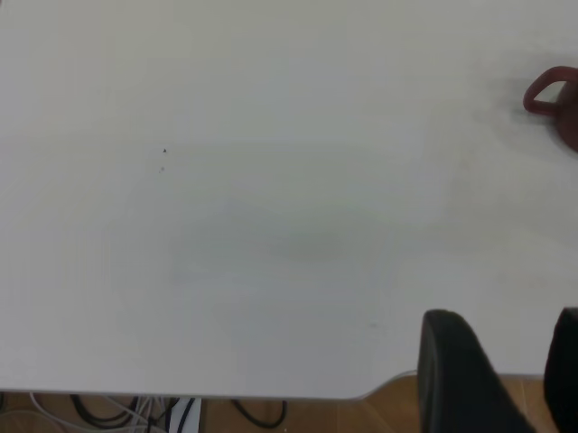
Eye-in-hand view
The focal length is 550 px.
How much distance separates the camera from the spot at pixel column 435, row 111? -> 59.2 centimetres.
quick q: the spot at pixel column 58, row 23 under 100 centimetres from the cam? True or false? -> True.
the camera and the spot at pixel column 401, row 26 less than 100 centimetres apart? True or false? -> True.
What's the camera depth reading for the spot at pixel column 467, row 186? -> 55.0 centimetres.
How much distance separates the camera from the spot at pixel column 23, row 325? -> 49.3 centimetres.
